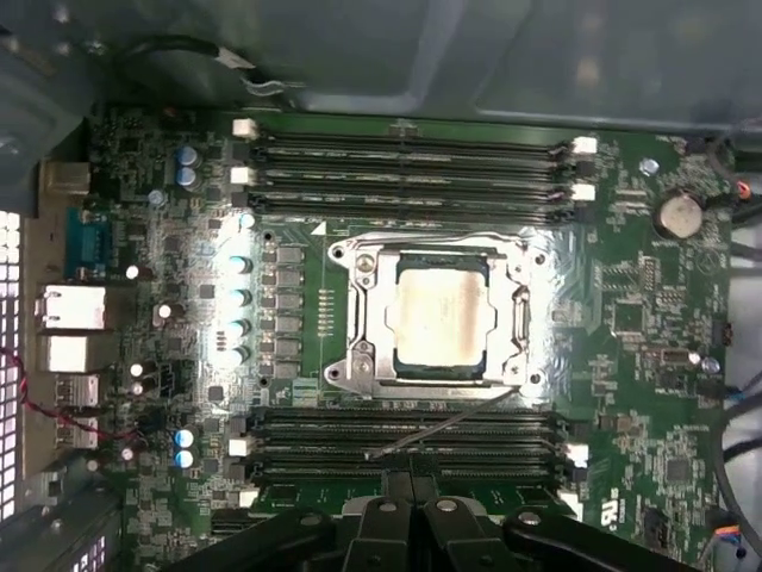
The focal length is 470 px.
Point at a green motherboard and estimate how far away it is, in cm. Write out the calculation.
Position in the image: (350, 279)
Edges: (122, 337), (728, 342)
Size in the image = sqrt((728 - 122)**2 + (342 - 337)**2) = 606 px
Real size ~ 28.9 cm
Distance from the camera = focal length * real size / size in the image = 470 * 28.9 / 606 = 22.4 cm
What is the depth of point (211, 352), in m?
0.22
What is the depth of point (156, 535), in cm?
21.7
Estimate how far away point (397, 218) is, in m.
0.22
